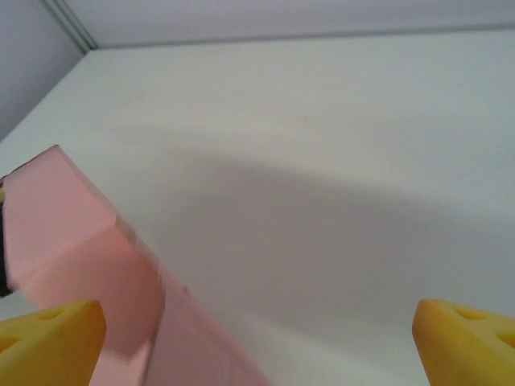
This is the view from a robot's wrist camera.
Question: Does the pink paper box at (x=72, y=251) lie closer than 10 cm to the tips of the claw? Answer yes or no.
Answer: Yes.

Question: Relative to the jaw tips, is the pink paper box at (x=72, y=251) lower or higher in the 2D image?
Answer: Higher.

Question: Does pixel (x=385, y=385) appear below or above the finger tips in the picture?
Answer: Below.

